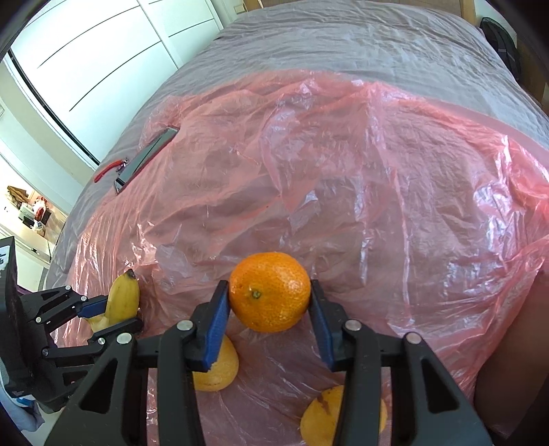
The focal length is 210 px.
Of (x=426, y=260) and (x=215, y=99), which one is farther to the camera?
(x=215, y=99)

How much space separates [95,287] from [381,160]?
339 millimetres

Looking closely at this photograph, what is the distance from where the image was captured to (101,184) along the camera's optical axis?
342mm

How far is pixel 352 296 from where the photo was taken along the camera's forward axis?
0.116m

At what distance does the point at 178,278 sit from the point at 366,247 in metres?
0.143

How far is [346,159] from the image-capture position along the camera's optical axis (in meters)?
0.150

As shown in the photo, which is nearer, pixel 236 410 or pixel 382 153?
pixel 236 410

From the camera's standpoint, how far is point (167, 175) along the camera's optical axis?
0.217m

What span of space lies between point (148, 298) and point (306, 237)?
0.151 metres

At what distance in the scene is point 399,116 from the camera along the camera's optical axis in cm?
15.5

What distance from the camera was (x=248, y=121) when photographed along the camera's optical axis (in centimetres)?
20.8

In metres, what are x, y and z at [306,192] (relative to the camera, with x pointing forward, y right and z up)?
(0.150, 0.028, 0.028)

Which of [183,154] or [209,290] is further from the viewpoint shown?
[183,154]

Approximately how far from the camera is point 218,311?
0.083 meters

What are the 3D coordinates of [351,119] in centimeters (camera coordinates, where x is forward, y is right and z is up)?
(16.1, 7.5, 10.0)

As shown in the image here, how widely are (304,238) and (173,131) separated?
325mm

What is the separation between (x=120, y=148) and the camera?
38.7 cm
